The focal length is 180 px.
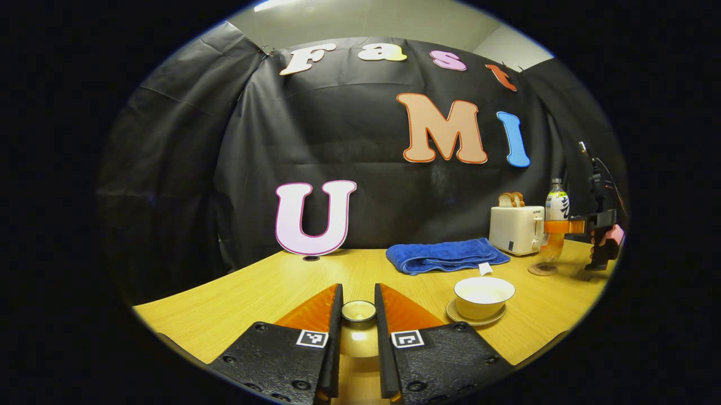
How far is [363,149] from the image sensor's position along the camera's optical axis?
0.665 m

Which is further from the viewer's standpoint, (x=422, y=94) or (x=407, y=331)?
(x=422, y=94)

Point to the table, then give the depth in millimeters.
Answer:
(236,304), 218 millimeters

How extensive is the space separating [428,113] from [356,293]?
0.710 meters

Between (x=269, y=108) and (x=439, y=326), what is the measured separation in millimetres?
975

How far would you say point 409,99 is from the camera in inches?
22.61

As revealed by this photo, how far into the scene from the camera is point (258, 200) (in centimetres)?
65.5

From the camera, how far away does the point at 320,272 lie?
443 millimetres

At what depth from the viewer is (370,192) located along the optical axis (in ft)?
2.247

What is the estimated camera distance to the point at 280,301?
0.264m

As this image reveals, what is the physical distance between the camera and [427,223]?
0.682 m

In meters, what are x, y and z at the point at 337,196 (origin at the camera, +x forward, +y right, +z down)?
(0.686, -0.097, -0.046)

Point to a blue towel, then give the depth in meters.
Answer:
[445,255], 0.453 meters

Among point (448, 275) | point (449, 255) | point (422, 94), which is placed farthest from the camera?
point (422, 94)

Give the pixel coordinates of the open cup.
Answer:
(484, 296)

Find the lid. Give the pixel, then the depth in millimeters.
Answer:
(359, 311), 100 millimeters

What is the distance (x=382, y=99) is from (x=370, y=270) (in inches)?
28.38

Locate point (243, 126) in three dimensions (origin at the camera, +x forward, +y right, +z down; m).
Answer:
(0.626, -0.547, -0.417)

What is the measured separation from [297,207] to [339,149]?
1.009ft

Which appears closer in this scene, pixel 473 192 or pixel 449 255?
pixel 449 255

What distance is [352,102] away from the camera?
2.095 ft
